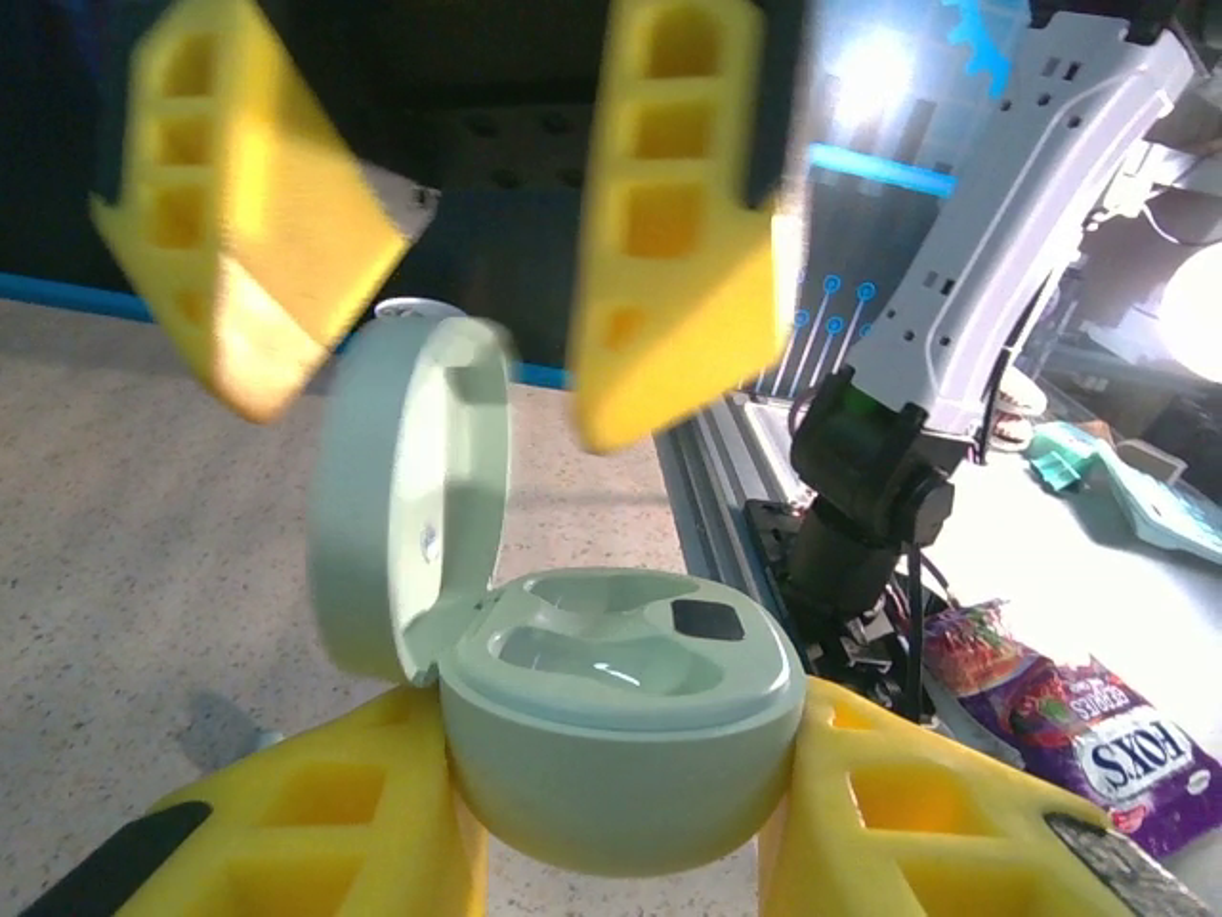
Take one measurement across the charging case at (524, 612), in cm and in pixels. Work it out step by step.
Actual span ≈ 5.6 cm
Edges: (329, 406), (741, 842)
Span in the image = √((741 - 329)² + (842 - 406)²) = 600 px
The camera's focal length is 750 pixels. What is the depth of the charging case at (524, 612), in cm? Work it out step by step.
Depth = focal length · actual span / span in the image = 750 · 5.6 / 600 = 7.0 cm
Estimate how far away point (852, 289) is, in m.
0.713
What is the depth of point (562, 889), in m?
0.290
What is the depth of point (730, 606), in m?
0.092
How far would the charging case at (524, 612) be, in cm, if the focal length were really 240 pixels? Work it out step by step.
Depth = focal length · actual span / span in the image = 240 · 5.6 / 600 = 2.2 cm
